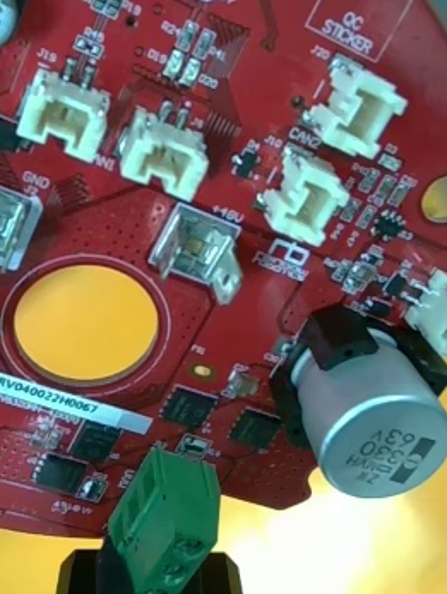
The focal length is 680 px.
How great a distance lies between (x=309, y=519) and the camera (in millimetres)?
270

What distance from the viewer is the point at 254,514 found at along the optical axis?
0.877 feet

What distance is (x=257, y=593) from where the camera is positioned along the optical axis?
0.282 meters

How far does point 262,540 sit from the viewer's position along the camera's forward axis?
0.894 feet

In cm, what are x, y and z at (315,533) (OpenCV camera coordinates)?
(3.5, 9.2, 27.2)

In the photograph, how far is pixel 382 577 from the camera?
28.1 cm

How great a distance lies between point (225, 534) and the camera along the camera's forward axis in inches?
10.67

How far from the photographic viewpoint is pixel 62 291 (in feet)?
0.742

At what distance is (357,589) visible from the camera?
0.283 metres

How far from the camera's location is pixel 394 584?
282 millimetres
